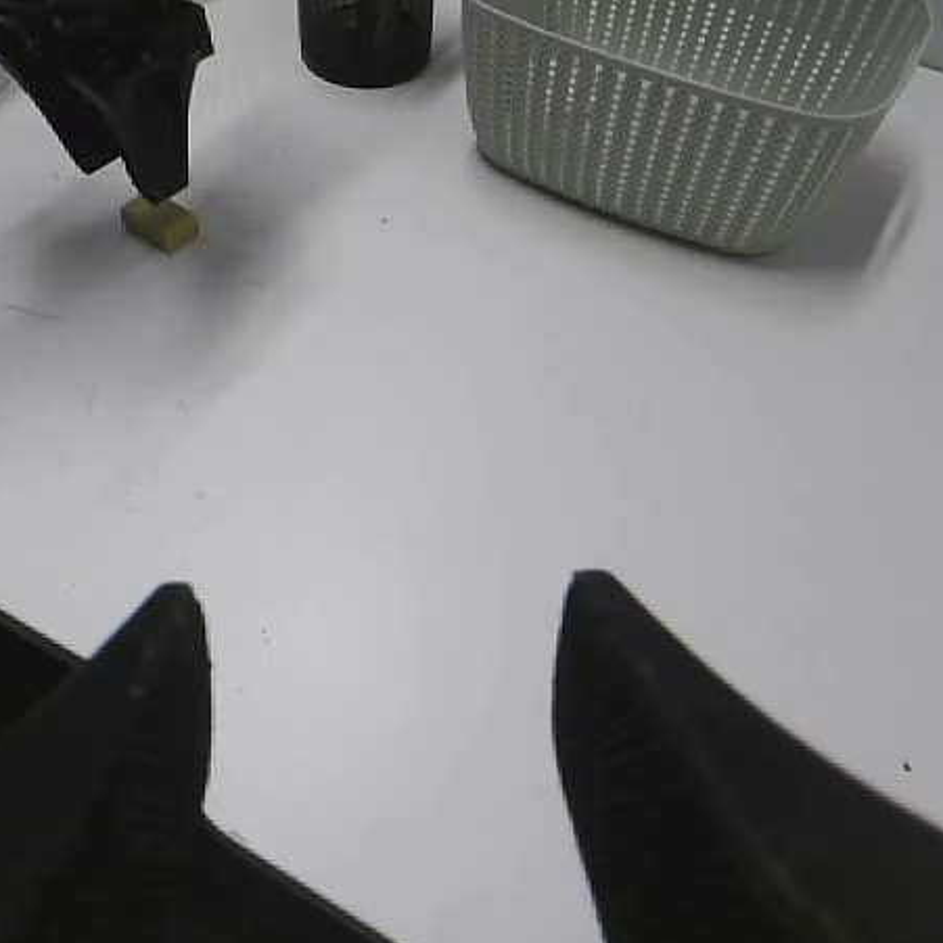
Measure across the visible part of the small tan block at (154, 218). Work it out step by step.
Real span ≈ 3.7 cm
Opposite edges: (127, 203), (190, 239)
Span in pixels = sqrt((190 - 127)^2 + (239 - 203)^2) = 73 px
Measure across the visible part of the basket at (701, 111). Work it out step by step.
Real span ≈ 18.8 cm
Opposite edges: (473, 118), (883, 118)
Span in pixels = 883 - 473 = 410 px
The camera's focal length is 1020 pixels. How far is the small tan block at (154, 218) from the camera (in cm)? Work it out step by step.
Depth = focal length * real span / span in pixels = 1020 * 3.7 / 73 = 51.7 cm
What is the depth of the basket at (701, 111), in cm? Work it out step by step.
Depth = focal length * real span / span in pixels = 1020 * 18.8 / 410 = 46.8 cm
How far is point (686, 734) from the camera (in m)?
0.08
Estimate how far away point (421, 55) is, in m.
0.59
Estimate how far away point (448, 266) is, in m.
0.49
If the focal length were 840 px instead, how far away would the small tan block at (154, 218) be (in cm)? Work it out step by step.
Depth = focal length * real span / span in pixels = 840 * 3.7 / 73 = 42.6 cm
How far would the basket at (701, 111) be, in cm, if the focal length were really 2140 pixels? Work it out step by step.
Depth = focal length * real span / span in pixels = 2140 * 18.8 / 410 = 98.1 cm
